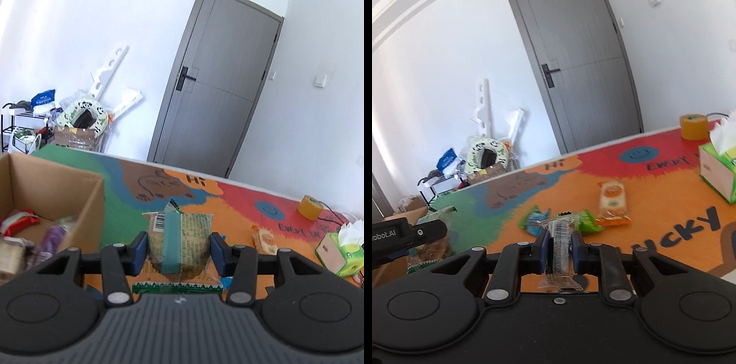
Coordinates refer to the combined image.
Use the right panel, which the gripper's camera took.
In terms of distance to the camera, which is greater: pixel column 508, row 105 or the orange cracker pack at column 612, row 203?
pixel column 508, row 105
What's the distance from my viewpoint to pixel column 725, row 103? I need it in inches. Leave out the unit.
24.8
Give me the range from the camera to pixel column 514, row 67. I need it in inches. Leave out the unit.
65.4
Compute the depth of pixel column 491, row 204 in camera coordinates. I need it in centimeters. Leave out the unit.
46.6
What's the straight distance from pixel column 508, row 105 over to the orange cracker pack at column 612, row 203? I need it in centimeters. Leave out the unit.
176.8
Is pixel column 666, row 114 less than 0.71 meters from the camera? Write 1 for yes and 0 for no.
0
